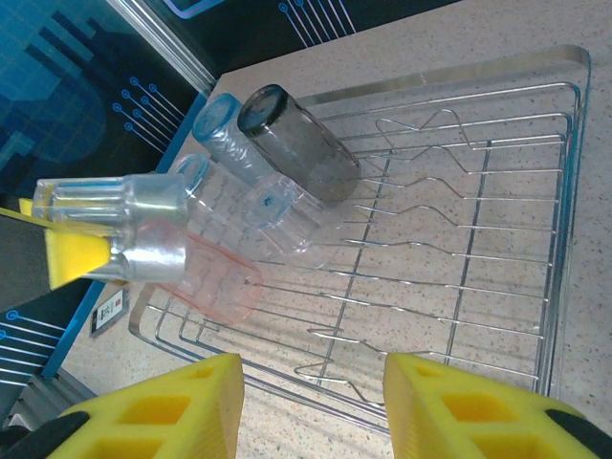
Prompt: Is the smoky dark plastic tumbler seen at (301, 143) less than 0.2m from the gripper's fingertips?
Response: Nope

